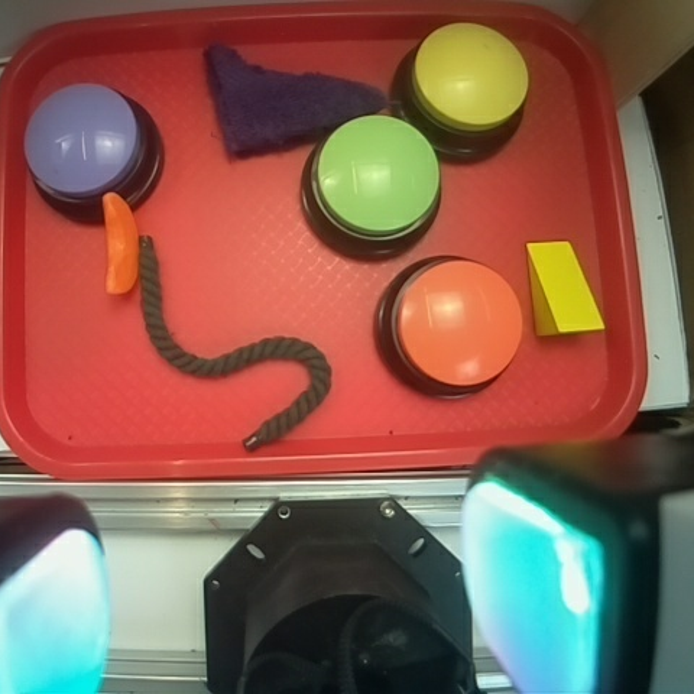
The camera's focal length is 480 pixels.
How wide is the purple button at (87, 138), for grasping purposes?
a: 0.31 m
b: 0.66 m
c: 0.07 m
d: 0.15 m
c
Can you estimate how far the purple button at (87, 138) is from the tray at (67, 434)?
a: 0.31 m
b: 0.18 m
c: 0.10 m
b
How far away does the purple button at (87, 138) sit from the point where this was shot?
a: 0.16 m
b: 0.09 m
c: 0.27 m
c
